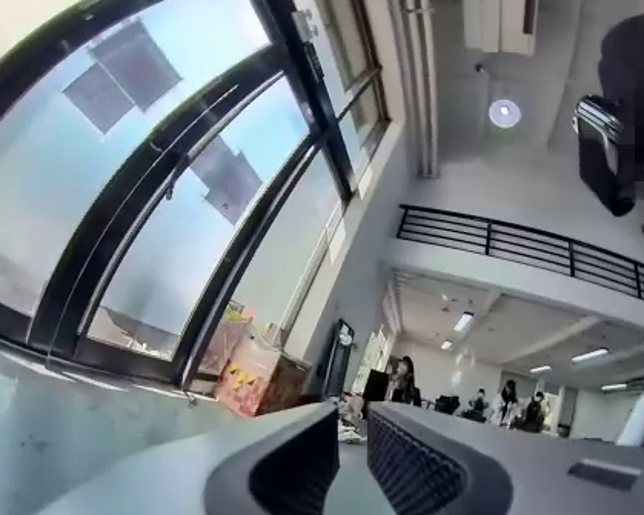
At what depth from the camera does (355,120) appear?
287.8 cm

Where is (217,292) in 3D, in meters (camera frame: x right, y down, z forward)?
(-0.689, 0.217, 1.466)

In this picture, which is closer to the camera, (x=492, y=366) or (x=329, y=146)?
(x=329, y=146)

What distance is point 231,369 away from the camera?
1.423m

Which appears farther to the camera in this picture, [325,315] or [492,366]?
[492,366]

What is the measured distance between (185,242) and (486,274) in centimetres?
343.6

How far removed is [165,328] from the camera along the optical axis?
118.3 centimetres

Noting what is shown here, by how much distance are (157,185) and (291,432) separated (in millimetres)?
1326

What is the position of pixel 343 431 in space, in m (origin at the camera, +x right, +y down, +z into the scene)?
(0.136, 1.328, 1.463)

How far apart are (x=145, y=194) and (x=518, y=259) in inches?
166.40

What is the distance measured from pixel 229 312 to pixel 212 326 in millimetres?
245

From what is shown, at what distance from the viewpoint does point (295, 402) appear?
1.616 meters

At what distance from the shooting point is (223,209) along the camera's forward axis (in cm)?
144.1

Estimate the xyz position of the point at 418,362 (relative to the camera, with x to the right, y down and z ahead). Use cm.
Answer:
(267.9, 288.5, 562.6)

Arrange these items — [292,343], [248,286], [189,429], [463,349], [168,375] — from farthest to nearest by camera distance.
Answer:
[463,349]
[292,343]
[248,286]
[168,375]
[189,429]

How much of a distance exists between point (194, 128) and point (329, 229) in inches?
68.48

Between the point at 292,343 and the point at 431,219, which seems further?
the point at 431,219

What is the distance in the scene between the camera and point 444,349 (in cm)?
555.2

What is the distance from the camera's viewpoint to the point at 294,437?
6.5 cm

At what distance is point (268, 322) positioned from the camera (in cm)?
202.7

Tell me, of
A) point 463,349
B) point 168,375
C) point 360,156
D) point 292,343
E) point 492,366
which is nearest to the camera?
point 168,375

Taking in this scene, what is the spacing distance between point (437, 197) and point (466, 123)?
156.5 centimetres

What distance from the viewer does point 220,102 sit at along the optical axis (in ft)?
4.011
